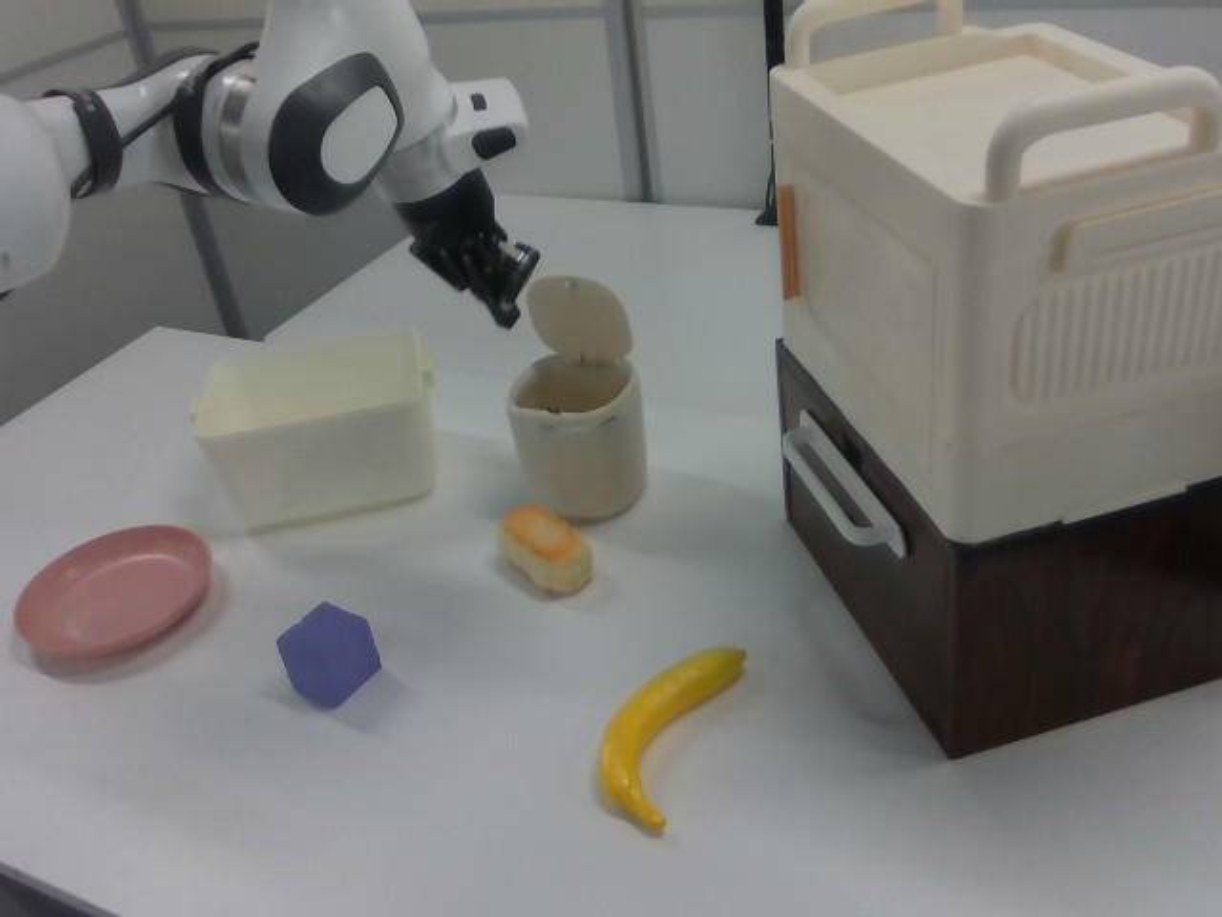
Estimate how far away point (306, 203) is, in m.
0.76
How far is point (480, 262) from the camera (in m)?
0.95
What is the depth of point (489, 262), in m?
0.95
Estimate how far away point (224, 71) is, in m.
0.77
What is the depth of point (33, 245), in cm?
60.0
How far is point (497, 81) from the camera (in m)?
0.89
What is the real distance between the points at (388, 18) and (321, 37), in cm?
5.2
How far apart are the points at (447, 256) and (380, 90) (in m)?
0.21
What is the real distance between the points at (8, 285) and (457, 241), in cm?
36.8
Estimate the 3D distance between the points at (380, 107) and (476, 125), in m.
0.10
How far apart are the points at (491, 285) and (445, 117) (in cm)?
17.1
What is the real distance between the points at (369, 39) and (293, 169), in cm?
10.5
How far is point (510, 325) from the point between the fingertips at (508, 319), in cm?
1.1
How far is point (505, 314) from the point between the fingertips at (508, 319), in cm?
2.0
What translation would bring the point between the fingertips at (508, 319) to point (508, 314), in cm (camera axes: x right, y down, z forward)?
0.2, -0.2, -2.4
